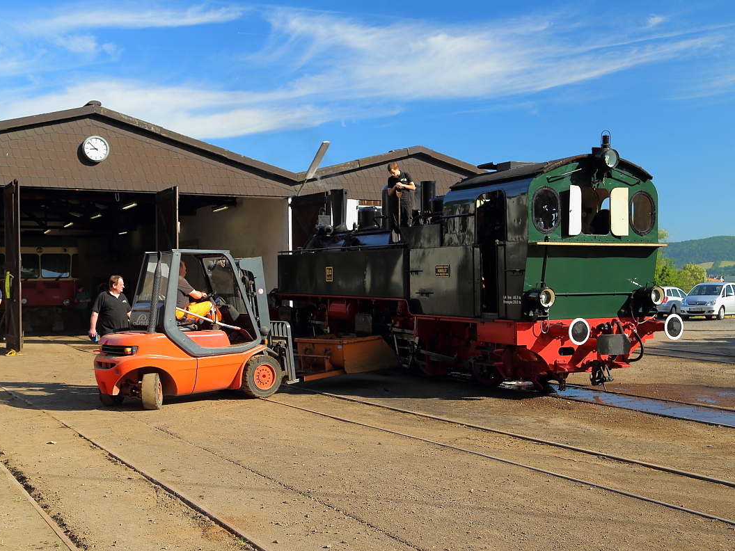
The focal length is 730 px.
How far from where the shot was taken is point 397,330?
35.1 ft

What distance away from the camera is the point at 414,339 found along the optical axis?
10.3m

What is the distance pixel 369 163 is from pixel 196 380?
12.1 meters

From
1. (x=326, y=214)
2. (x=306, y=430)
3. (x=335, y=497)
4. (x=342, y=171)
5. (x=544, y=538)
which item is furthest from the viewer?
(x=342, y=171)

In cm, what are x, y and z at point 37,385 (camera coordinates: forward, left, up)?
(1111, 504, -168)

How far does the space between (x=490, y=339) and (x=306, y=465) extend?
12.2 ft

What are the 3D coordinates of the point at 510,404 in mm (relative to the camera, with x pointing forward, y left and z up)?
(9036, -1770, -1598)

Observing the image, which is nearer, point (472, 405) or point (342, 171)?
point (472, 405)

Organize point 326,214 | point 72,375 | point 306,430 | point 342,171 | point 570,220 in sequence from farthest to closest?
point 342,171, point 326,214, point 72,375, point 570,220, point 306,430

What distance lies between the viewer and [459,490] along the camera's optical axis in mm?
5262

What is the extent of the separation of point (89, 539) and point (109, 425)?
3.74m

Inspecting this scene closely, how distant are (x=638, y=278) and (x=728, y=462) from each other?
3.98 metres

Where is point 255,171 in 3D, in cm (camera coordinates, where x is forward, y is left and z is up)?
(1893, 291, 271)

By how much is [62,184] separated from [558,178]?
1191 centimetres

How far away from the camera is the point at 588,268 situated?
30.1 ft

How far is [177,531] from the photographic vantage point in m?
4.47

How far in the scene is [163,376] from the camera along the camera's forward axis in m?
8.75

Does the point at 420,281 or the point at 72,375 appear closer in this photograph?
the point at 420,281

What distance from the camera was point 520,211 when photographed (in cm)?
869

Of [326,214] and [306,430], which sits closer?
[306,430]

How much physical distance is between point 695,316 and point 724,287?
1.72 meters

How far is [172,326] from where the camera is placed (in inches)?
337

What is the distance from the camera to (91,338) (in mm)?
9873
